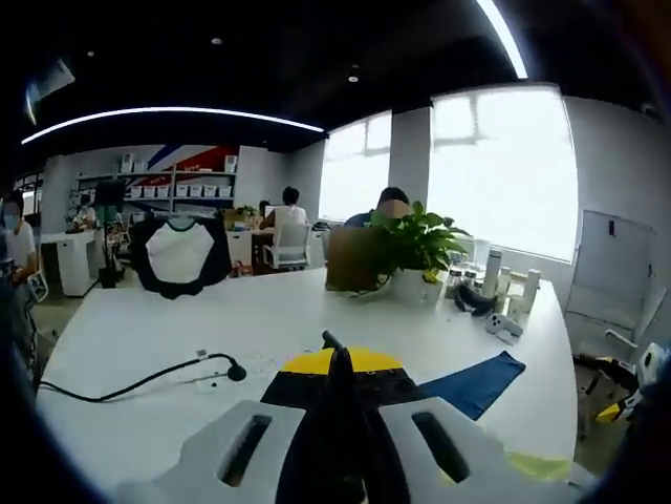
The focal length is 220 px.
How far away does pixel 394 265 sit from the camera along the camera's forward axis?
0.777 metres

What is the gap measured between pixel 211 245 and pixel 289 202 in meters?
1.974

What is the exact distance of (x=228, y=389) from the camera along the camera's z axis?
0.293 m

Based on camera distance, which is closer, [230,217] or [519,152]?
[519,152]

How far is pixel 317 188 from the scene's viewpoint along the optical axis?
435.5 centimetres

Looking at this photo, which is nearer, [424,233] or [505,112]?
[424,233]

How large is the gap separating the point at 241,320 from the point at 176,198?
4.472 metres

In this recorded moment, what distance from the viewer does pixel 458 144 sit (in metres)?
2.084

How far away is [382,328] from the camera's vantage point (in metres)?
0.587

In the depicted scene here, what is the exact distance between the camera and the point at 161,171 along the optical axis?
325.5cm

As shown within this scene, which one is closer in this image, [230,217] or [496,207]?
[496,207]

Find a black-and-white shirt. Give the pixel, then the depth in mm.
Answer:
(180, 255), 750 mm

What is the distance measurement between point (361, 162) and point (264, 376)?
3479 mm

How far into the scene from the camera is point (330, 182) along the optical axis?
401.4 centimetres

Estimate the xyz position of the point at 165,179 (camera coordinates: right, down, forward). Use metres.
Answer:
(-3.798, -1.498, 3.374)

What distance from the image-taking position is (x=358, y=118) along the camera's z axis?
324.2 cm

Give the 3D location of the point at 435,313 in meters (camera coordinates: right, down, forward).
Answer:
(0.318, 0.220, 0.693)

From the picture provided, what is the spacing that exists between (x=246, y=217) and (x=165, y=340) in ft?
8.469

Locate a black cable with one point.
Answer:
(136, 382)
